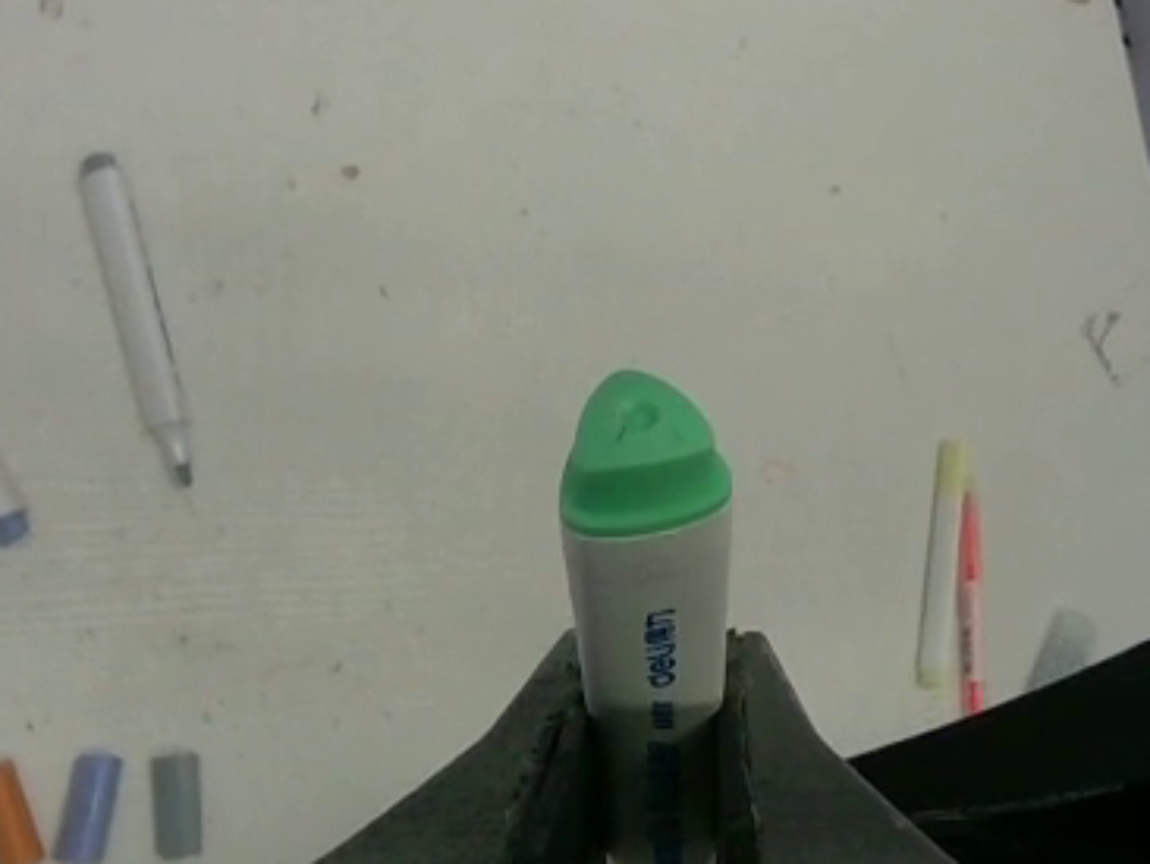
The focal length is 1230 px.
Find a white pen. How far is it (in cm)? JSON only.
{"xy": [108, 196], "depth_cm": 39.1}
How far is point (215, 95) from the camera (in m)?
0.431
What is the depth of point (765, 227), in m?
0.578
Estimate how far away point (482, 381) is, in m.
0.470
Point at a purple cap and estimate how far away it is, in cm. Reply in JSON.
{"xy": [92, 777], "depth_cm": 35.8}
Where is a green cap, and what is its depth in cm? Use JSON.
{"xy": [645, 469], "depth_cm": 9.5}
